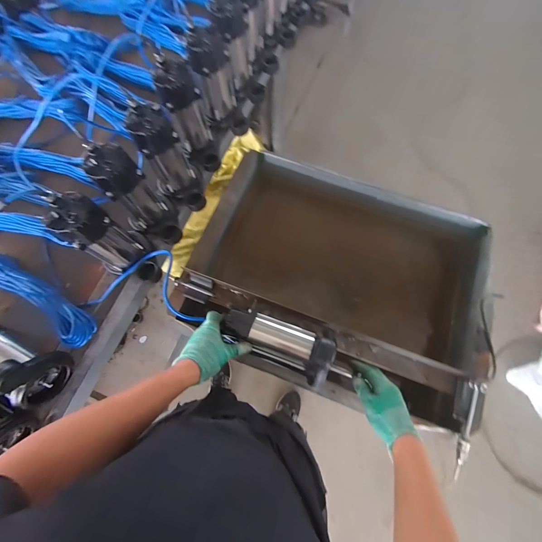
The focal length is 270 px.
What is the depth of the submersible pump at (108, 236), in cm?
60.3
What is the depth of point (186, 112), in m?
0.661
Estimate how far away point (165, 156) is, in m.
0.606
